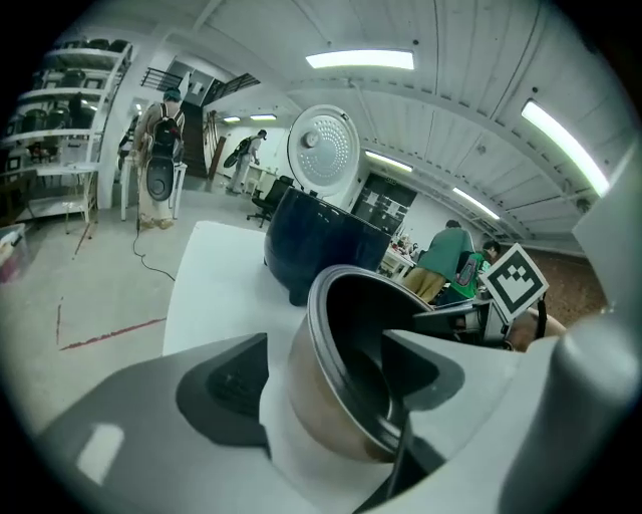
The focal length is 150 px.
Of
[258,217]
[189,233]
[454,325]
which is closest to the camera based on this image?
[454,325]

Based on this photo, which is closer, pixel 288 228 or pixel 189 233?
pixel 288 228

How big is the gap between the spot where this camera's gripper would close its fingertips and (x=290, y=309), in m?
0.202

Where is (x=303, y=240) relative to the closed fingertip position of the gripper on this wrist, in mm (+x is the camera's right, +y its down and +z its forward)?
(-44, -87, 150)

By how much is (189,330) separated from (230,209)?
11.441 ft

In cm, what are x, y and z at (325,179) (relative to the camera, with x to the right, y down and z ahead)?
(0.4, -24.7, 43.2)

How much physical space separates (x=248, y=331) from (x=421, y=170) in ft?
14.121

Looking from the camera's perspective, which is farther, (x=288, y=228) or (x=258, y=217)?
(x=258, y=217)

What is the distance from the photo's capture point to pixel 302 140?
0.327 m

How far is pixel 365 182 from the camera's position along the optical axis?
5106mm

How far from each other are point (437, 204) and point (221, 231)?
221.13 inches

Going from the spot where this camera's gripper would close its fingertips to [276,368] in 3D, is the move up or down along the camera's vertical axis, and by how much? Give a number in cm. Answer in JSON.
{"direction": "down", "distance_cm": 9.6}

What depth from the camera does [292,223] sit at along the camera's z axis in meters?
0.264

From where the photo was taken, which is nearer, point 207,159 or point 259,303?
point 259,303

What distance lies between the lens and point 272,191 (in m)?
2.991

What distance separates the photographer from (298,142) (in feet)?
1.059

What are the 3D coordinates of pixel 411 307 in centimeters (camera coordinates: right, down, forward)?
(14.3, 7.8, 22.1)

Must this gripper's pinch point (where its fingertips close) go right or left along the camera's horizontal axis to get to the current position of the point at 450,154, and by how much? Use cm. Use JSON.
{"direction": "right", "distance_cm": 238.1}

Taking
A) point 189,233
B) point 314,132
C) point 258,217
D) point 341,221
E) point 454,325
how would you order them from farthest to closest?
1. point 258,217
2. point 189,233
3. point 314,132
4. point 341,221
5. point 454,325

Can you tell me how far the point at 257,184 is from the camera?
3.850 meters

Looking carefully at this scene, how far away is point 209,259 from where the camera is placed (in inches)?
11.91

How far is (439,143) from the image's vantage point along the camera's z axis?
1.929 metres

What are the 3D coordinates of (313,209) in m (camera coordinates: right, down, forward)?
(-0.018, -0.086, 0.249)

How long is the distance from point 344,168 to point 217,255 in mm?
458

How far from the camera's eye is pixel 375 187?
4.987m

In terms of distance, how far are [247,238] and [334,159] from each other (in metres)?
0.382

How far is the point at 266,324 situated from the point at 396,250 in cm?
245.3
